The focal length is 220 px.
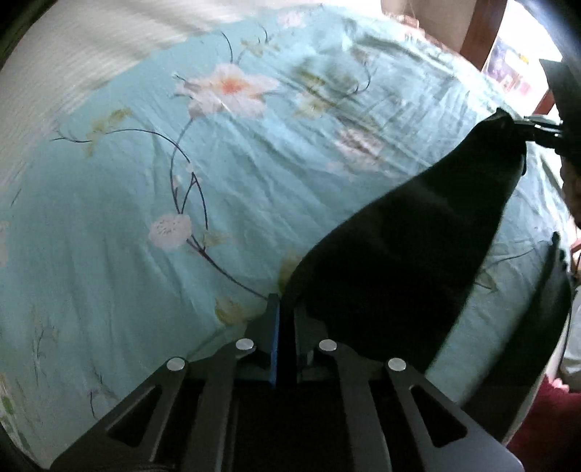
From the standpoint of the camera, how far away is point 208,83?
0.194 metres

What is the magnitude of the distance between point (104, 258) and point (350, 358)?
0.608 feet

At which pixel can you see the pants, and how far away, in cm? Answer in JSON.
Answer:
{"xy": [399, 254], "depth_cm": 13.3}

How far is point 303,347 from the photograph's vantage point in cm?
7.6

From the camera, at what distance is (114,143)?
0.160 meters

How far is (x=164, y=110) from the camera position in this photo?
0.177m

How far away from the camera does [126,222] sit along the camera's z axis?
14.7 cm

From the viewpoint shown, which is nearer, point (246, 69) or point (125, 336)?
point (125, 336)

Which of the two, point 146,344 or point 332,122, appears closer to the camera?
point 146,344

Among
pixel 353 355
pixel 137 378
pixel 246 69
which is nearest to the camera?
pixel 353 355

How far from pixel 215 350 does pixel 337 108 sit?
0.244 meters

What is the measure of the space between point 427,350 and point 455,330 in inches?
1.44

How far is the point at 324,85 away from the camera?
212 millimetres

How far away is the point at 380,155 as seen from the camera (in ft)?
0.594

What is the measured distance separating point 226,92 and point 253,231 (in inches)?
6.56

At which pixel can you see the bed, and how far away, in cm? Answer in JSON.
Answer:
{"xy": [145, 218], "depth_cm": 15.0}

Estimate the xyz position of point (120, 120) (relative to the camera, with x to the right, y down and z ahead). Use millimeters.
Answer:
(-179, -134, 165)

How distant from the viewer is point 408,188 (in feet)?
0.510

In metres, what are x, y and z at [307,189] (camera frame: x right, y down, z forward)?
(0.017, -0.042, 0.167)
